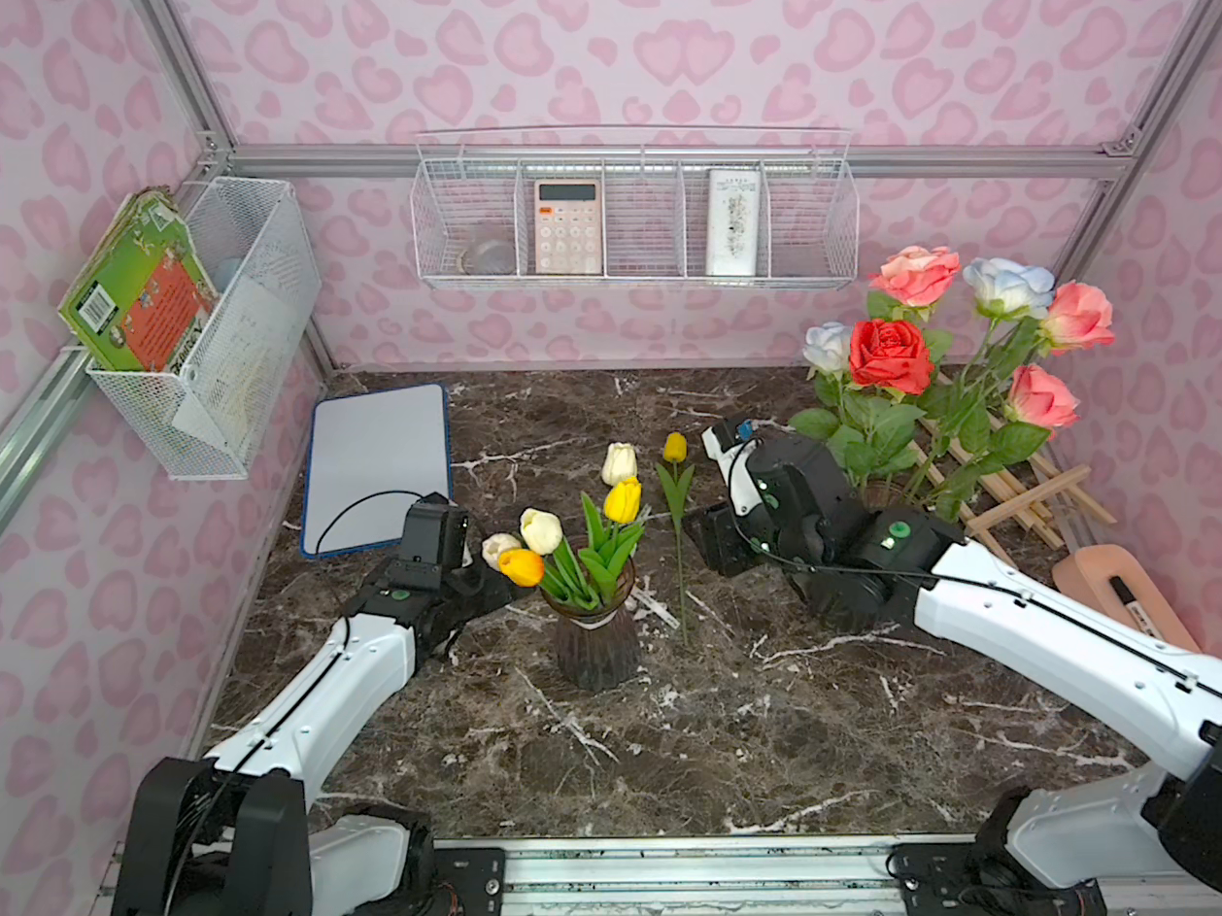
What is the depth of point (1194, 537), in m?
0.910
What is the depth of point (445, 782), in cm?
82.1
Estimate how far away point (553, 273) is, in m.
0.967
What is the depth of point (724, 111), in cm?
94.9
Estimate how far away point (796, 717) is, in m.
0.862
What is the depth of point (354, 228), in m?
1.075
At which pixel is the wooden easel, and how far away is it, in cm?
(1018, 495), 102.2 cm
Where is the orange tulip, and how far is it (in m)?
(520, 566), 0.649 m
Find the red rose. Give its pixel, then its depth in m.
(893, 355), 0.673 m
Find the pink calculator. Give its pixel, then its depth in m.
(567, 212), 0.953 m
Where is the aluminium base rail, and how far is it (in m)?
(615, 902), 0.741 m
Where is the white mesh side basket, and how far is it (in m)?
(208, 418), 0.740 m
